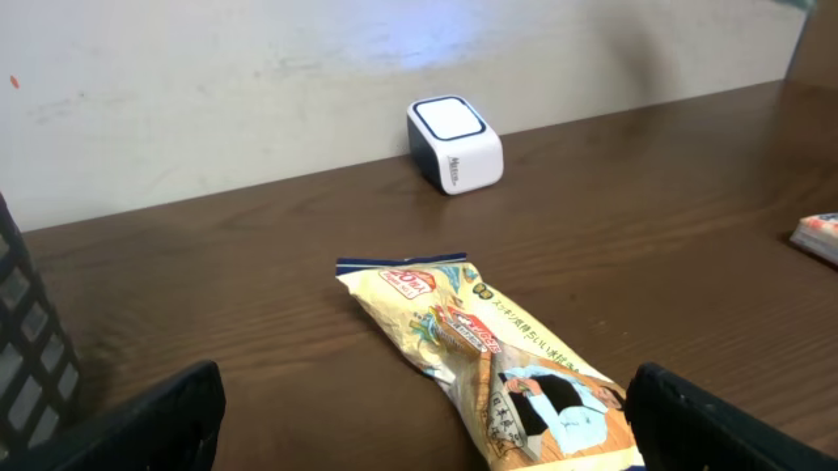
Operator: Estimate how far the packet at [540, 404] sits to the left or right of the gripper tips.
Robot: right 2.2 in
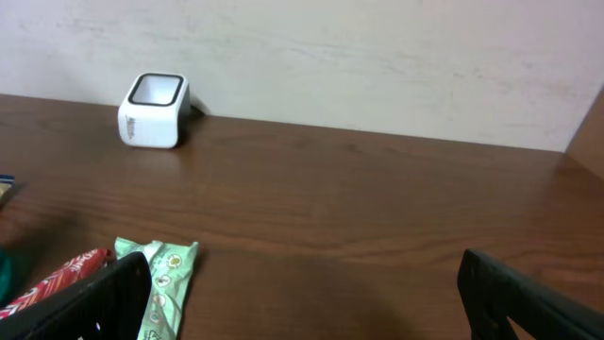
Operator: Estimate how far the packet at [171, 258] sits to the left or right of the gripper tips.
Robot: left 4.3 in
